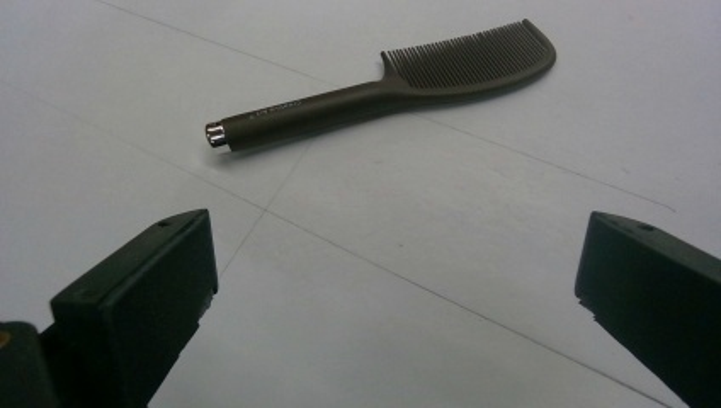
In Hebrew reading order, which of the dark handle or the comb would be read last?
the dark handle

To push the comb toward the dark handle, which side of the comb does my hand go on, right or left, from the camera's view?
right

